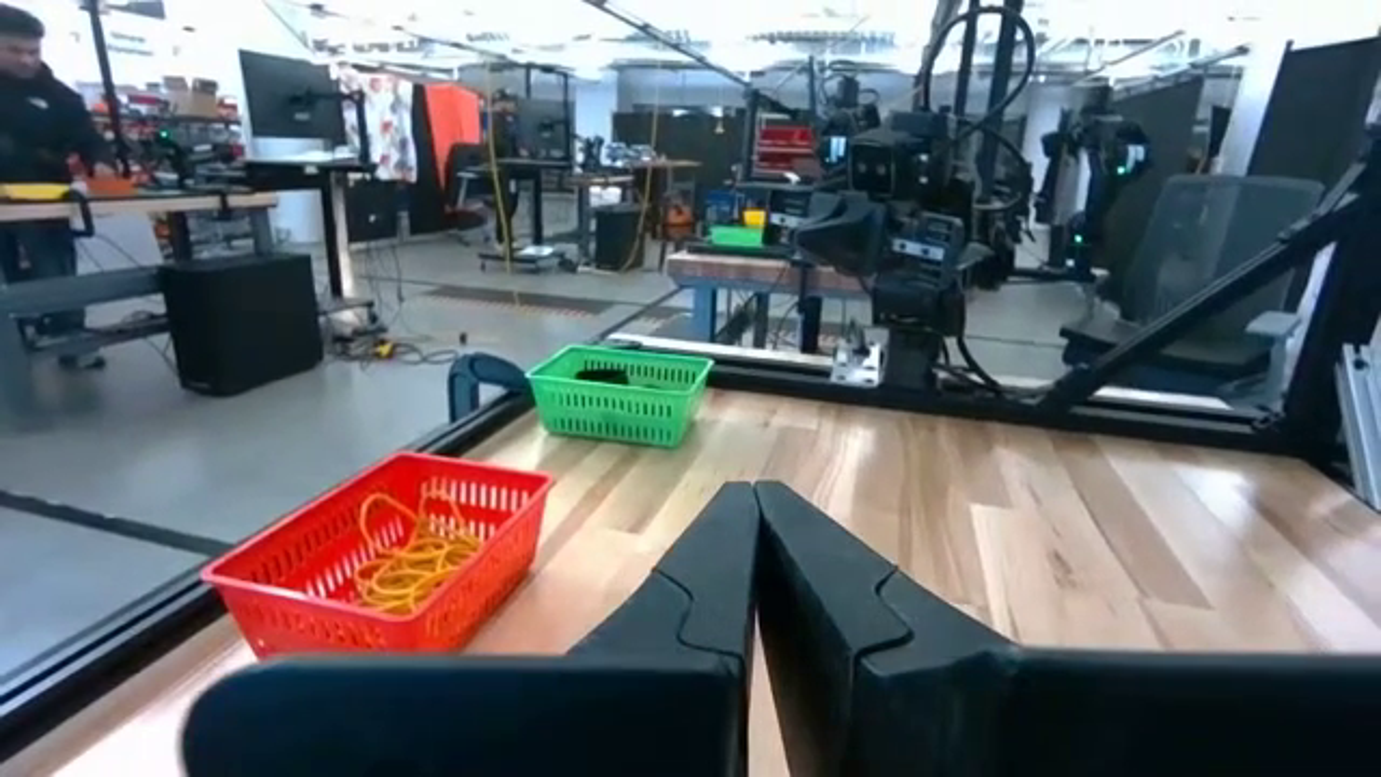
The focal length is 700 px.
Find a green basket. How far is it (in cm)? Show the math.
Pixel: (639, 413)
Endpoints: (532, 385), (697, 404)
Size in pixels = √((697 − 532)² + (404 − 385)²) = 166 px
True size ≈ 14.7 cm
Distance = focal length × true size ÷ size in pixels = 700 × 14.7 ÷ 166 = 62.0 cm
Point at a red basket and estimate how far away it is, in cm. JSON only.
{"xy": [309, 603], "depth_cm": 30.2}
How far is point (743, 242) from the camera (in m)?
2.006
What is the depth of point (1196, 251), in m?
2.519
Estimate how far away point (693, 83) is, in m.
4.736
